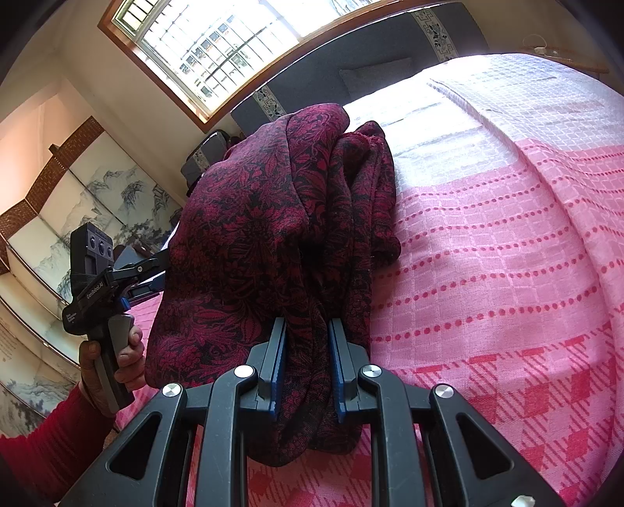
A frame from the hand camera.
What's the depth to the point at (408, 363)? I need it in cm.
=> 10 cm
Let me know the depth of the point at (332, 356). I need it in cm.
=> 10 cm
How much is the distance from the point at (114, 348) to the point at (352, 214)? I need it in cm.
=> 28 cm
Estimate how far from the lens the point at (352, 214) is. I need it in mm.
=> 129 mm
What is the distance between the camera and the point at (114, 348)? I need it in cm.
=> 19 cm
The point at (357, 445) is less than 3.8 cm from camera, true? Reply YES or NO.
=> NO
